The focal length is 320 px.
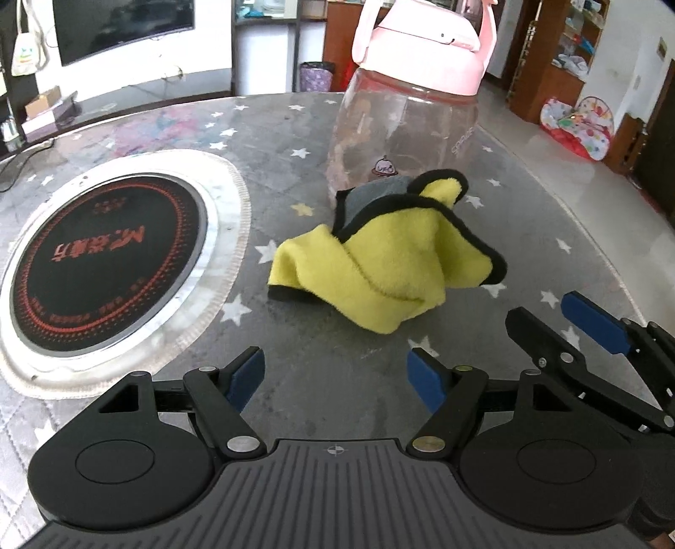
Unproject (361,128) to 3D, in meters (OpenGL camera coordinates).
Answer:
(0.019, 0.108, -0.212)

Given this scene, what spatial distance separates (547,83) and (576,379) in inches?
158.17

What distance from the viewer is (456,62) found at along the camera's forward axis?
16.2 cm

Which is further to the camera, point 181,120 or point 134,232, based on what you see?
point 181,120

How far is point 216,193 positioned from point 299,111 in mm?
235

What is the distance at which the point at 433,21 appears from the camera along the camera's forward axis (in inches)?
5.90

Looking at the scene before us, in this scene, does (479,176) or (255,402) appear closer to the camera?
(255,402)

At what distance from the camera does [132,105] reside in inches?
54.47

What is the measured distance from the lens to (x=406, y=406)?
0.611 feet

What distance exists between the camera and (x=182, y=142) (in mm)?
367

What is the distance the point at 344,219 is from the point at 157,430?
177mm

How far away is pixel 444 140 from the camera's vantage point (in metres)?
0.199

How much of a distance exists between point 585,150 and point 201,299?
162.37 inches

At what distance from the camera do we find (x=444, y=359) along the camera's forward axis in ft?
0.687

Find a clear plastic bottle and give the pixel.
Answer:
(401, 139)

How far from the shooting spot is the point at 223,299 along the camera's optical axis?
223 millimetres

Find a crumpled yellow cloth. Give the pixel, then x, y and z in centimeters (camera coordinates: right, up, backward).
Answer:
(379, 262), at (2.4, 0.8, -17.3)

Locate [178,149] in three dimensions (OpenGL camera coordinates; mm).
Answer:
(-208, 169, -356)

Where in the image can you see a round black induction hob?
(105, 262)

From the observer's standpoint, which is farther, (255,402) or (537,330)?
(255,402)
